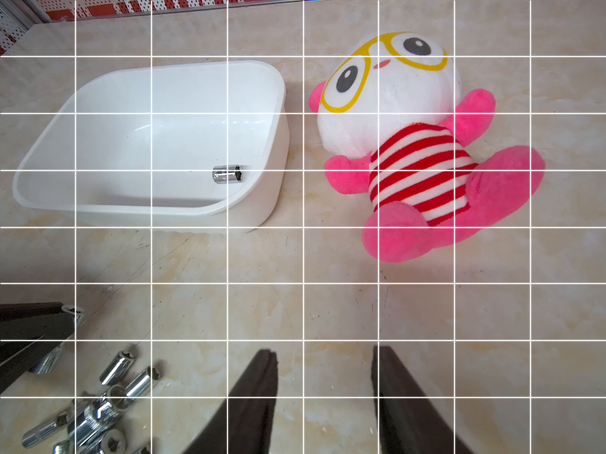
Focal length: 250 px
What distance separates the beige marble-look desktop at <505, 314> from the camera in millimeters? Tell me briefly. 181 mm, roughly.
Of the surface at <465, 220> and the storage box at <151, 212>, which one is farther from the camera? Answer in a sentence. The storage box at <151, 212> is the more distant one.
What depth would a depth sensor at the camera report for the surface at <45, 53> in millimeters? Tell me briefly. Close to 512 mm.
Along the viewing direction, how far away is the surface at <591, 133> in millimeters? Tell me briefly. 226 mm or so.
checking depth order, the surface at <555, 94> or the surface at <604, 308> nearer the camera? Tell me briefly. The surface at <604, 308>.
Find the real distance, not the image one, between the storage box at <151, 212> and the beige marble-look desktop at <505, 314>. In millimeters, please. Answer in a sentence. The distance is about 277 mm.
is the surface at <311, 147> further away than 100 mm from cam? Yep.
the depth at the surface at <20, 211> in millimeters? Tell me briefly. 331 mm or so.
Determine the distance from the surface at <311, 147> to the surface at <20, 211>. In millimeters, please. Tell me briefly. Straight line: 360 mm.
